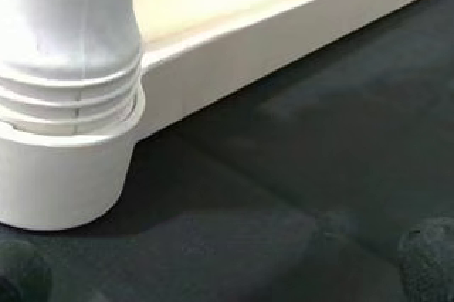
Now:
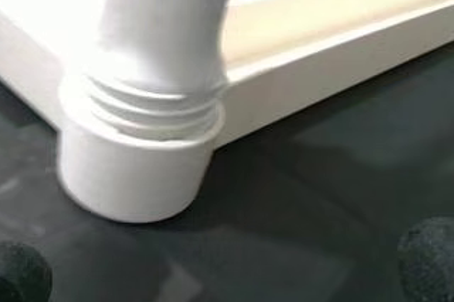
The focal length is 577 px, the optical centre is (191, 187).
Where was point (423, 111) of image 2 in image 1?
[375, 86]
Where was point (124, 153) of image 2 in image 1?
[25, 154]
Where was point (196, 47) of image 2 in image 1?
[103, 21]
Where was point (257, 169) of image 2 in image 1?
[194, 160]
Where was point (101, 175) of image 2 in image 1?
[0, 179]
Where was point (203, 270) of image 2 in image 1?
[130, 287]
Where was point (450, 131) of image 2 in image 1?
[404, 106]
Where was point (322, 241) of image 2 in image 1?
[270, 242]
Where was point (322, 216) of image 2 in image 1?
[269, 211]
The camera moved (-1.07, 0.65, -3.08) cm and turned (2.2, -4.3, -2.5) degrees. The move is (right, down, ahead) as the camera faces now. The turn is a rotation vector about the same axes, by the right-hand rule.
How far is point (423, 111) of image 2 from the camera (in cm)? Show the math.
Same point in image 1: (375, 86)
Lens distortion: small
With the camera's turn undone = (375, 86) rotated by (-2.2, 4.3, 2.5) degrees = (427, 115)
Shift in x = 427 − 423 = 4 px, too small to triangulate
Estimated depth ≈ 32.5 cm
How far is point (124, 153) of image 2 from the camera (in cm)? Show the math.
Same point in image 1: (25, 154)
Lens distortion: small
With the camera's turn undone = (25, 154) rotated by (-2.2, 4.3, 2.5) degrees = (72, 170)
Shift in x = 72 − 124 = -52 px
Pixels from centre = 72 − 191 = -119 px
Depth = (focal length × move right − pixels from centre × move ahead) ÷ shift = (577 × (-1.07) − (-119) × (-3.08)) ÷ (-52) = (-617.39 − 366.52) ÷ (-52) = -983.91 ÷ (-52) = 18.9 cm
